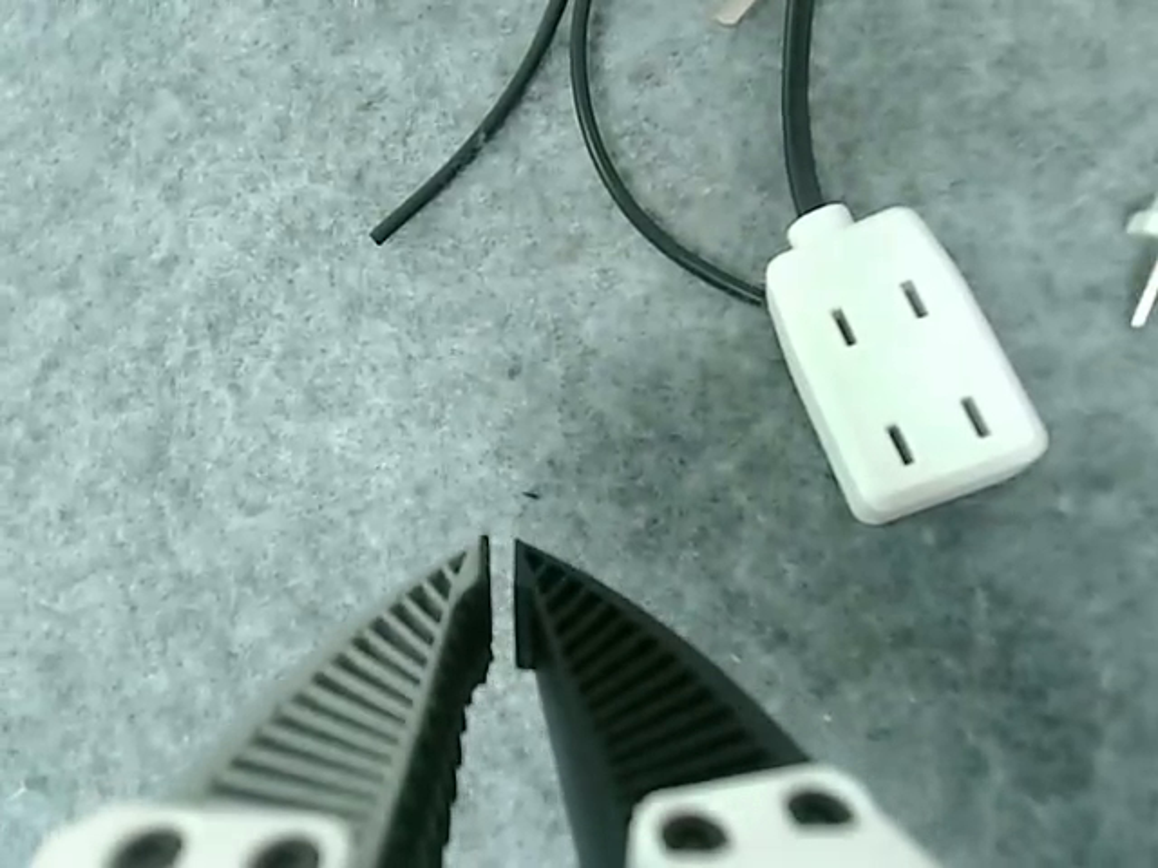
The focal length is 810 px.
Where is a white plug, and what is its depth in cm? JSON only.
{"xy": [923, 415], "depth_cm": 13.1}
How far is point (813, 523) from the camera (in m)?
0.154
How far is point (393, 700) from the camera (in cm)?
9.1
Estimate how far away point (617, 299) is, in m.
0.169
